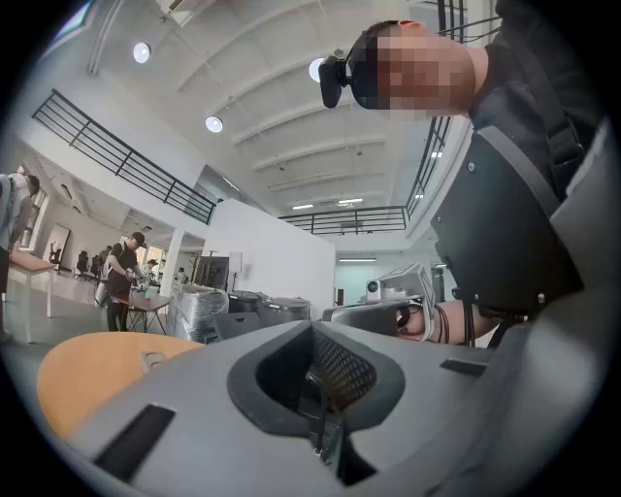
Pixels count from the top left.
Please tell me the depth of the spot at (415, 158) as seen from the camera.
Roughly 4.12 m.

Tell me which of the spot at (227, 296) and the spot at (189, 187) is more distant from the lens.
The spot at (189, 187) is deeper.

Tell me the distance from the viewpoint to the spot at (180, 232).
3.64 m.

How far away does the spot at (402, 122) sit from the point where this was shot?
Somewhere near 3.22 m.

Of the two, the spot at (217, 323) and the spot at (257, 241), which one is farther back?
Looks like the spot at (257, 241).

